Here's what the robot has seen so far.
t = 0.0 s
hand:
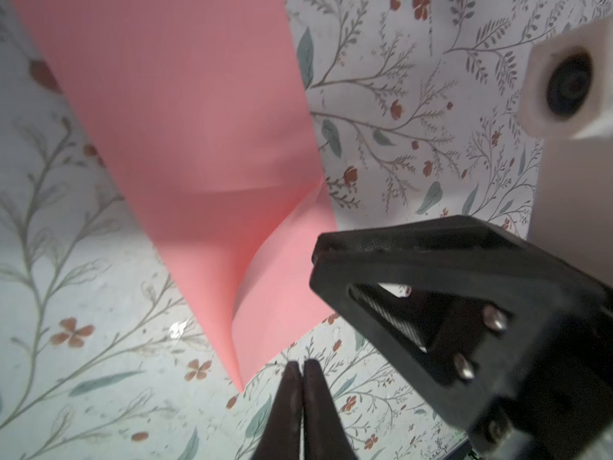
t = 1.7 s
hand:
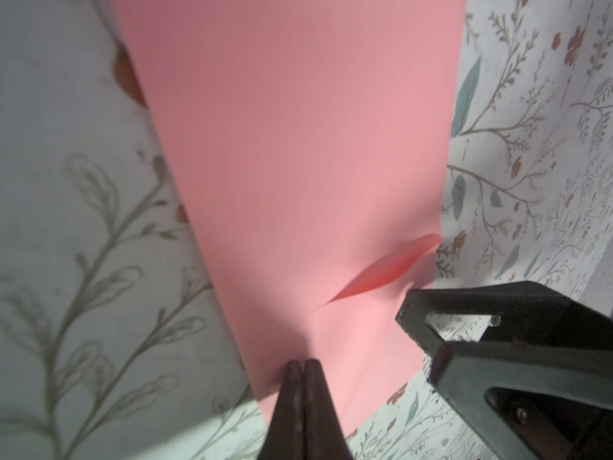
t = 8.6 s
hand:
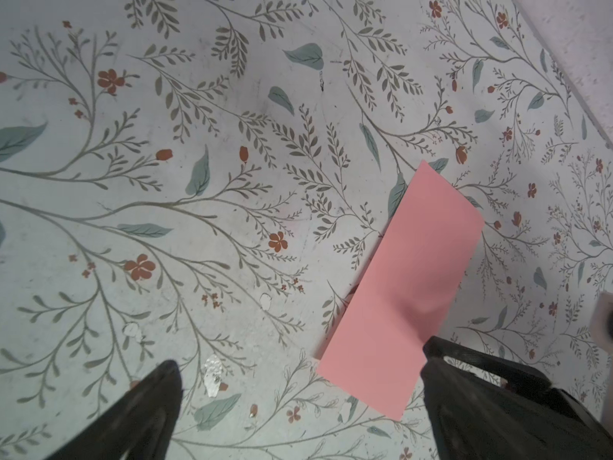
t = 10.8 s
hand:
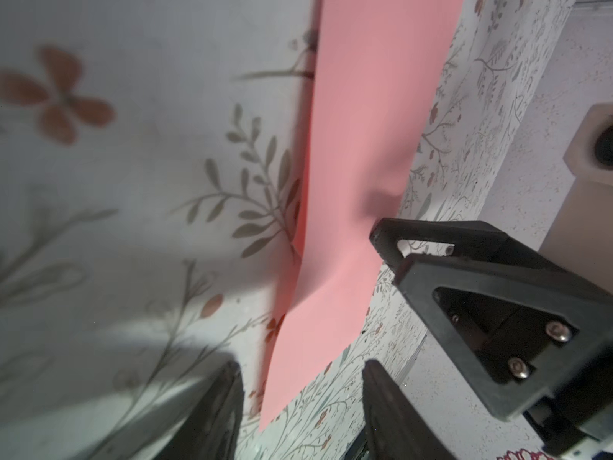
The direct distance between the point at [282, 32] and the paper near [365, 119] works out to 4.7 centimeters.
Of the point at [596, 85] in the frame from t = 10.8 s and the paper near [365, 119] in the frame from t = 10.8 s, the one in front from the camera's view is the paper near [365, 119] in the frame from t = 10.8 s.
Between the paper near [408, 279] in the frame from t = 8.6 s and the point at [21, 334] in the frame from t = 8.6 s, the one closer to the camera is the point at [21, 334] in the frame from t = 8.6 s.
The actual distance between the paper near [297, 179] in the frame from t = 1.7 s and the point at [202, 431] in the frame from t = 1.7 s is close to 8.1 centimeters.
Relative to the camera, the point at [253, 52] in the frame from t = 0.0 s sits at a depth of 12.1 centimeters.
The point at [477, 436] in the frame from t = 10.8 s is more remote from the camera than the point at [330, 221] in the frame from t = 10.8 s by 56.5 centimeters.
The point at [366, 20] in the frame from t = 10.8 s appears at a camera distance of 7.9 centimeters.
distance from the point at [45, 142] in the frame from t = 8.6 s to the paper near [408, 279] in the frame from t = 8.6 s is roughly 27.3 centimeters
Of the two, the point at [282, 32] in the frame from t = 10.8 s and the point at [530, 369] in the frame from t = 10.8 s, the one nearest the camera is the point at [282, 32] in the frame from t = 10.8 s.
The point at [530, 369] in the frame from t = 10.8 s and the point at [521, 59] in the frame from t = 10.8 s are 32.3 centimeters apart.
